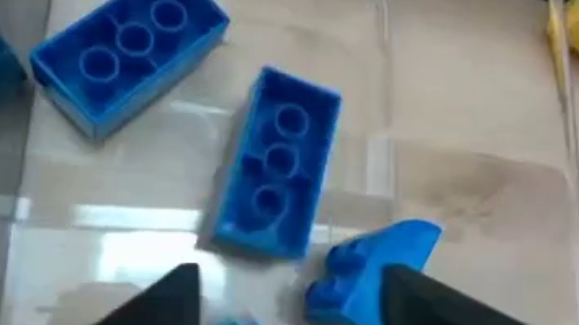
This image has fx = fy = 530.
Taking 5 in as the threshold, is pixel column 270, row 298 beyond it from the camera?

Yep.

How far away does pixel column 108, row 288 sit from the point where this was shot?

Pixel column 108, row 288 sits about 6.9 in away.

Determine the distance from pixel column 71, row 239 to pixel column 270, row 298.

Around 3.0 in.

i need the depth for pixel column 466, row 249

Close to 9.3 in.

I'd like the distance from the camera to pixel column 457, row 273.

The depth is 9.1 in.

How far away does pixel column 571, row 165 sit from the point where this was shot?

Close to 10.7 in.

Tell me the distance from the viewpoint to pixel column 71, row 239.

About 6.9 in from the camera.

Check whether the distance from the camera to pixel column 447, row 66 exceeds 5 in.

Yep.

